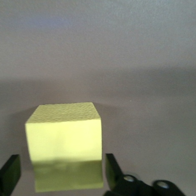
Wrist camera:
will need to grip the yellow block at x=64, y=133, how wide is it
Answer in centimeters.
about 5.9 cm

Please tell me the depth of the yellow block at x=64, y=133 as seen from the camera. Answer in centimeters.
about 12.7 cm

